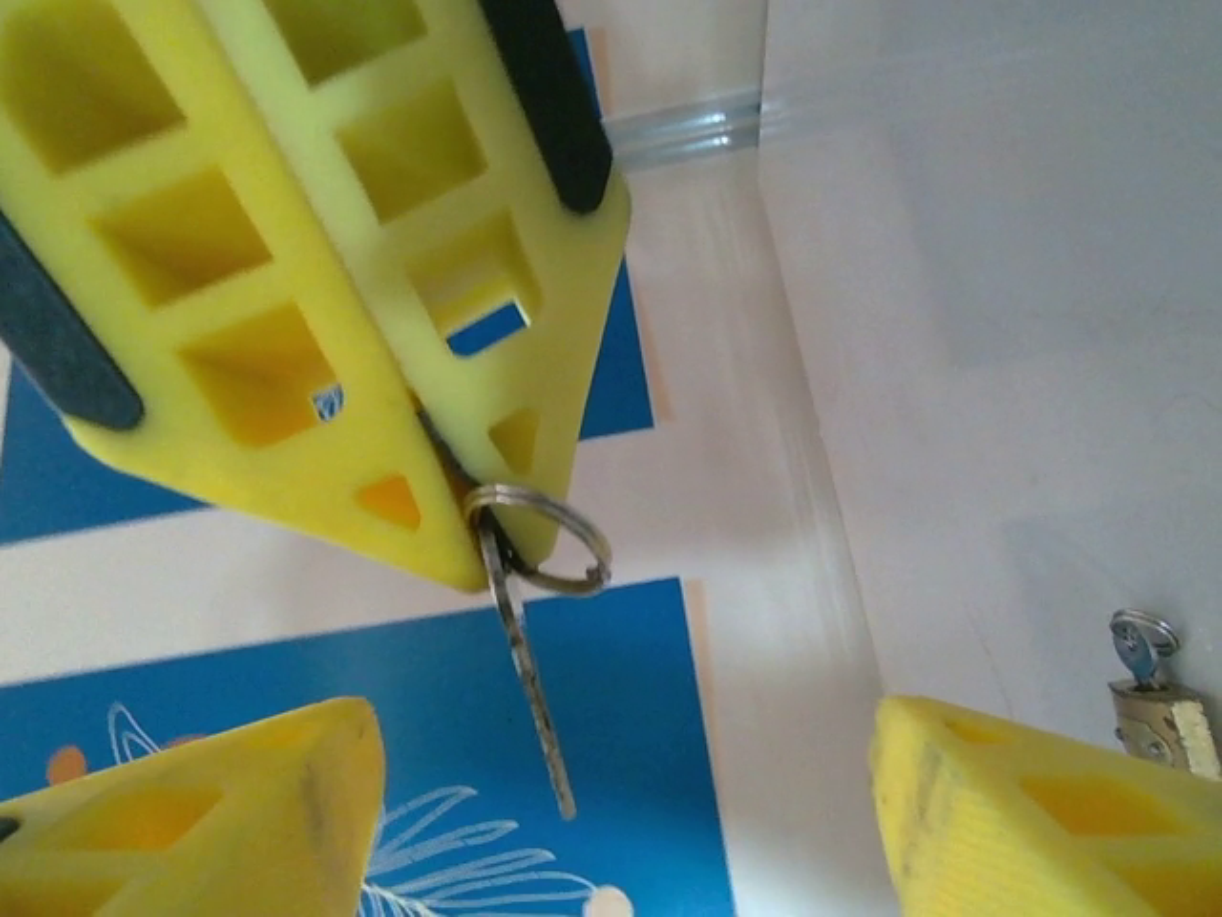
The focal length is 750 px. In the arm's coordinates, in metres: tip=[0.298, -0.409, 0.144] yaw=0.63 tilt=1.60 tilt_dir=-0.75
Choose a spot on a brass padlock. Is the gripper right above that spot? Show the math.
Brass padlock: pixel (1159, 717)
Spot straight below the gripper: right of the image
Offset right in the image: about 0.092 m (as if seen from straight overhead; perspective puts the point's pixel left of the landing spot)
Offset up in the image: about -0.050 m
Image right, in the arm's axes = (cos(yaw), sin(yaw)) = (cos(0.63), sin(0.63)) = (0.808, 0.589)
Image up, in the arm's axes = (-sin(yaw), cos(yaw)) = (-0.589, 0.808)
Move = offset right * image right + offset up * image up = 0.092 * (0.808, 0.589) + (-0.050) * (-0.589, 0.808) = (0.104, 0.014) m
Target = tip + move = (0.298, -0.409) + (0.104, 0.014) = (0.402, -0.395) m
Length of the move = sqrt(0.104^2 + 0.014^2) = 0.105 m
Lined up (within 0.02 m)? 0.105 >= 0.02, so no
